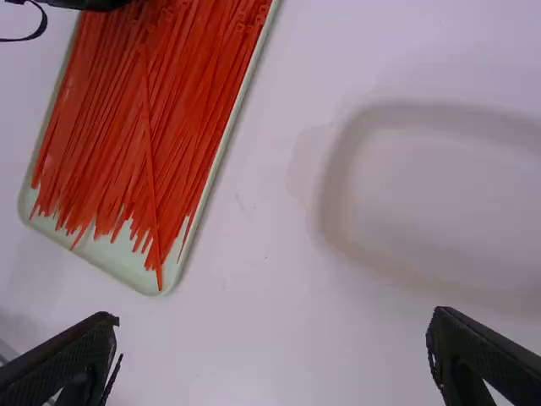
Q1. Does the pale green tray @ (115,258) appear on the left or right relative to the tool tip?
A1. Left.

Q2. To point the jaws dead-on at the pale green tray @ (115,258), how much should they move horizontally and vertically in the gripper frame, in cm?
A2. Left: 17.7 centimetres and down: 14.1 centimetres.

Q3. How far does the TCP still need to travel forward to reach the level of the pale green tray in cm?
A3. About 23.7 centimetres.

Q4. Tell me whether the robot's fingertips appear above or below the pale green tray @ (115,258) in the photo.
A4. Below.

